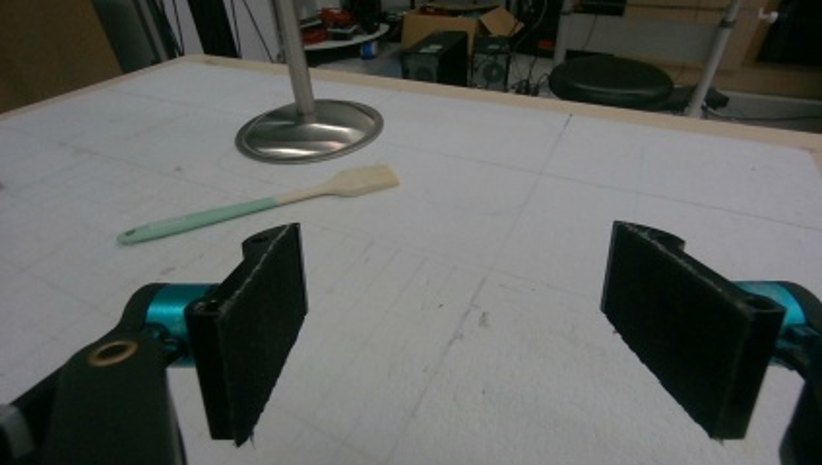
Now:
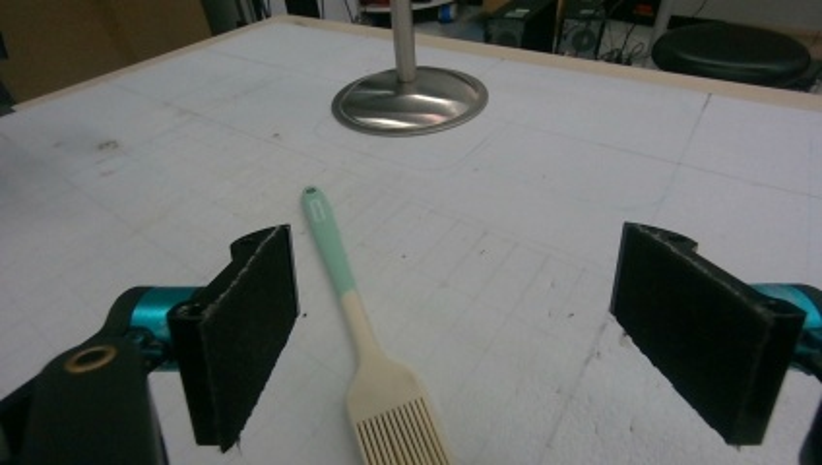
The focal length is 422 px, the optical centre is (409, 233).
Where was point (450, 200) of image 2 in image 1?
[342, 217]
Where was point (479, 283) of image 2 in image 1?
[363, 287]
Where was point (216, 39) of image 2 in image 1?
[118, 79]
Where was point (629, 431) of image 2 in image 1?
[481, 394]
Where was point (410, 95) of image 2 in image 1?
[309, 125]
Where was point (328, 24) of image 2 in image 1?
[239, 62]
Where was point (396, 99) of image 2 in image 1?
[296, 129]
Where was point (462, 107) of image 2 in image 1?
[358, 134]
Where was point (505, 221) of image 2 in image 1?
[389, 232]
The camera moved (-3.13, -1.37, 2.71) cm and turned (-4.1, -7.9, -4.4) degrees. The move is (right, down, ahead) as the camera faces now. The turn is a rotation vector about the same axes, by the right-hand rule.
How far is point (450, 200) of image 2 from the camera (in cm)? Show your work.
Match in image 1: (342, 217)
Lens distortion: small
Corrected for the turn = (342, 217) rotated by (4.1, 7.9, 4.4) degrees = (403, 184)
Disparity in x = 403 − 450 = -47 px
Pixels from centre = 403 − 409 = -6 px
Depth = (focal length × move right − pixels from centre × move ahead) / disparity = (422 × (-3.13) − (-6) × 2.71) / (-47) = (-1320.86 − (-16.26)) / (-47) = -1304.6 / (-47) = 27.8 cm
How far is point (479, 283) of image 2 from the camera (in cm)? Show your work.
Match in image 1: (363, 287)
Lens distortion: small
Corrected for the turn = (363, 287) rotated by (4.1, 7.9, 4.4) degrees = (419, 255)
Disparity in x = 419 − 479 = -60 px
Pixels from centre = 419 − 409 = 10 px
Depth = (focal length × move right − pixels from centre × move ahead) / disparity = (422 × (-3.13) − 10 × 2.71) / (-60) = (-1320.86 − 27.1) / (-60) = -1347.96 / (-60) = 22.5 cm
